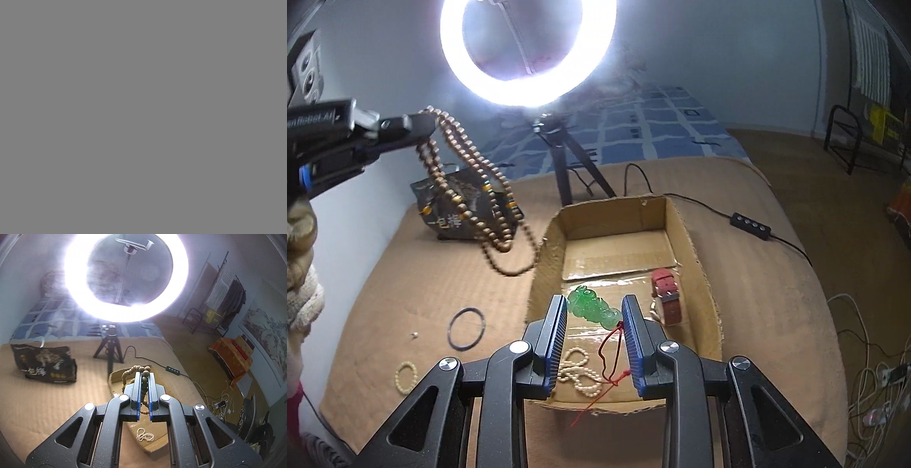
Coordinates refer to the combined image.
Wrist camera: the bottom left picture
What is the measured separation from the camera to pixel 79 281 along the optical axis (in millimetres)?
168

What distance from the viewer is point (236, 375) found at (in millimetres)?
1105

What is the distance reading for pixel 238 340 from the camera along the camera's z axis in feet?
4.32

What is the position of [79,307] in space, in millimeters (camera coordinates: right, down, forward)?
(-464, -289, 657)

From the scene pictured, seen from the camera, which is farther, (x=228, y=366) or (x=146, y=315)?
(x=228, y=366)

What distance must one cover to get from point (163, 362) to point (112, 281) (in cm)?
42.5

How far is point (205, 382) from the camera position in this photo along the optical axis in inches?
39.56

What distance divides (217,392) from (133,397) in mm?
1259

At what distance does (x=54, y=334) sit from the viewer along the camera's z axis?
16.19 inches

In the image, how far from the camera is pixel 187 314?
5.954 feet

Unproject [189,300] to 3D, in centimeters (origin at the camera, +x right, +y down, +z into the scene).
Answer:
(88.8, -91.1, 190.1)

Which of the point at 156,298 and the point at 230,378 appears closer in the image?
the point at 156,298

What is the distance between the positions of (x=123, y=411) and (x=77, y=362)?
38.0 cm

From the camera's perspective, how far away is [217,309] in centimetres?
173.7

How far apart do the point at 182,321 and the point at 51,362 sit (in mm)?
2034

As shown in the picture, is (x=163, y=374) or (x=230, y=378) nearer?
(x=163, y=374)

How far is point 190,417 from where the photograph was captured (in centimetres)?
6.4
